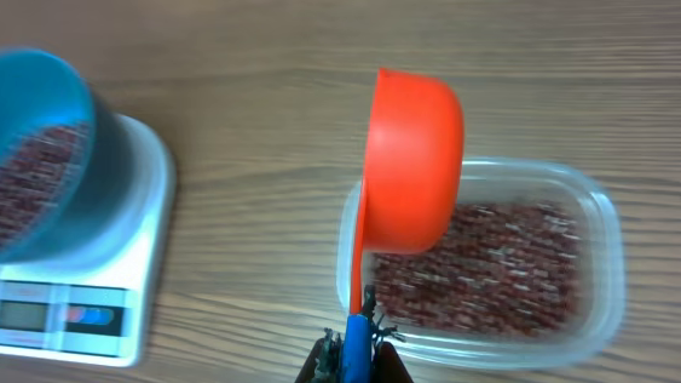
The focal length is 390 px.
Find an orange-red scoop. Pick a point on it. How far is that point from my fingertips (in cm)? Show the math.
Where the fingertips would meet: pixel (366, 360), depth ≈ 9.5 cm
Orange-red scoop: pixel (414, 150), depth ≈ 11.0 cm
Ahead = object depth - fingertip depth = 11.0 - 9.5 = 1.5 cm
Right of the fingertips ≈ 1.3 cm
Down from the fingertips ≈ -5.3 cm
Straight-line distance = sqrt(ahead^2 + right^2 + down^2) = sqrt(1.5^2 + 1.3^2 + (-5.3)^2) = 5.7 cm
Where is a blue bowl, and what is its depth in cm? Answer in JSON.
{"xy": [38, 96], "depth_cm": 33.4}
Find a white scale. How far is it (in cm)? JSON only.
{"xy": [68, 308], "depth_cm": 33.1}
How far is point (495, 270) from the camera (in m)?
0.260
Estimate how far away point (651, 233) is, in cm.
28.0
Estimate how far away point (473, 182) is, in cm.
25.1
